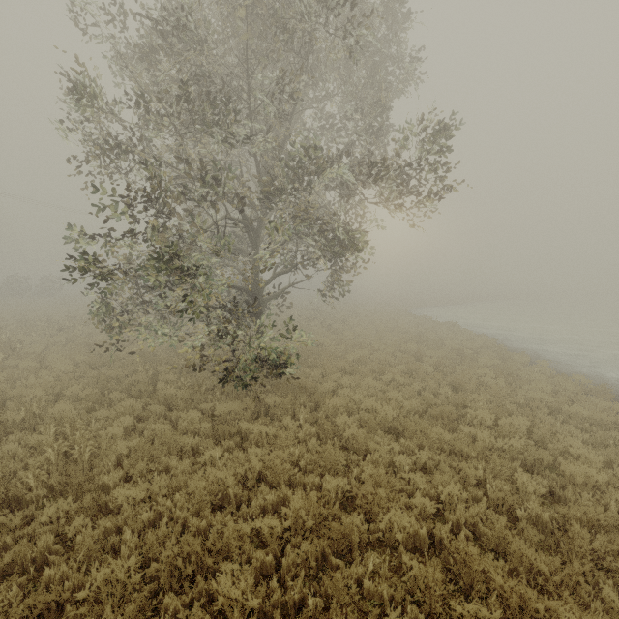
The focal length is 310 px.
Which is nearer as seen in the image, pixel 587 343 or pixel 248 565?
pixel 248 565

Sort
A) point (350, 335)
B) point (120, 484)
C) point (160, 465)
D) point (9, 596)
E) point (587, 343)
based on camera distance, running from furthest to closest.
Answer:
point (587, 343)
point (350, 335)
point (160, 465)
point (120, 484)
point (9, 596)

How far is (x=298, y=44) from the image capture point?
10.4 metres

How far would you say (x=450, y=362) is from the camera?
46.6 ft

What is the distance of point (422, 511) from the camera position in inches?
217

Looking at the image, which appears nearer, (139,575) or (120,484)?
(139,575)

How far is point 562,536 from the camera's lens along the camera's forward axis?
527 centimetres

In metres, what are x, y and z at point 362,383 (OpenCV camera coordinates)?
(1.88, 2.64, 11.06)

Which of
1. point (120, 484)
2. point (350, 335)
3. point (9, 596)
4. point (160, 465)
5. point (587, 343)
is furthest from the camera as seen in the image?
point (587, 343)

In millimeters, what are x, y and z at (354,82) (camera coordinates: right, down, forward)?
(1440, -7259, 9906)

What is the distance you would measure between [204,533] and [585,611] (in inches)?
211

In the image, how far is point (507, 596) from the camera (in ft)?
12.5

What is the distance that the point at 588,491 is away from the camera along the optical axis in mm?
6078

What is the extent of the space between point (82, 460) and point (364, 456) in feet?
19.7

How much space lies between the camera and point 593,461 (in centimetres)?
666

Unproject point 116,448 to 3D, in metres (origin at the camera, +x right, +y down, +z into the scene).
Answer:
(-4.24, 3.05, 6.80)

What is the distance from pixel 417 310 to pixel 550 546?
3364cm

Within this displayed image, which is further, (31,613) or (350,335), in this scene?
(350,335)

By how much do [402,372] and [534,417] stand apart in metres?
4.76

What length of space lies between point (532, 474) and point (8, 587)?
9278mm

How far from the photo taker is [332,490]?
5344 millimetres
